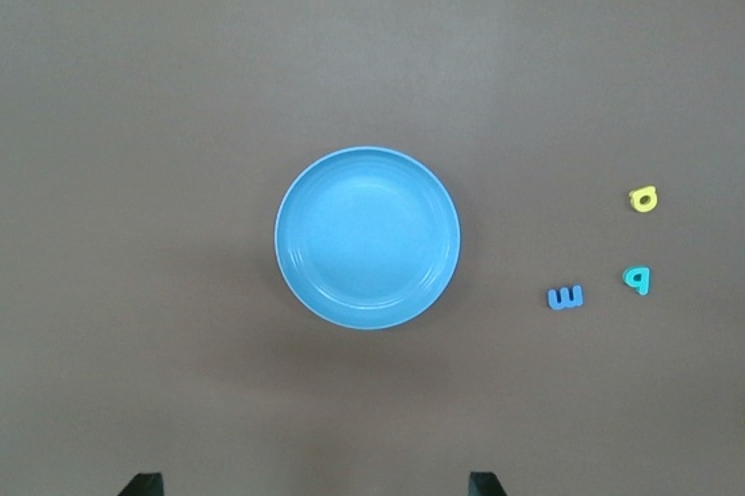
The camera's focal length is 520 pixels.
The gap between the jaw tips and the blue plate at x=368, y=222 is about 0.426 m.
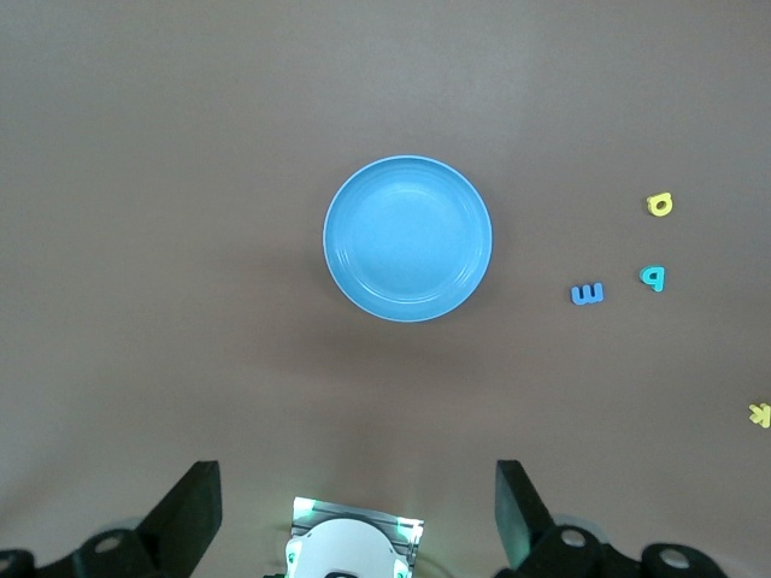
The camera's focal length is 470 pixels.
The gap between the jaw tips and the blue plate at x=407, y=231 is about 0.425 m.
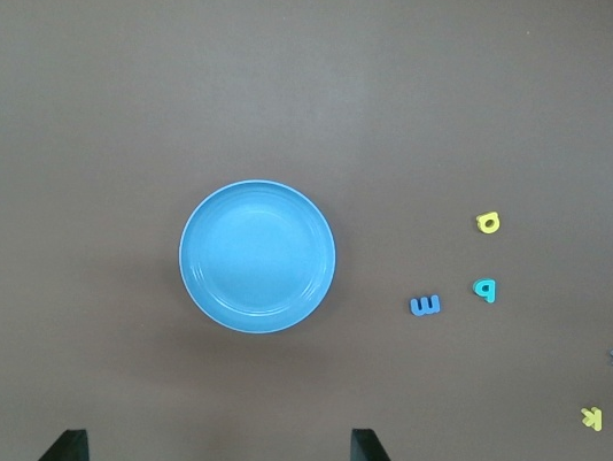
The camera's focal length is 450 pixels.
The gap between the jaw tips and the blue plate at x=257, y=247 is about 0.428 m.
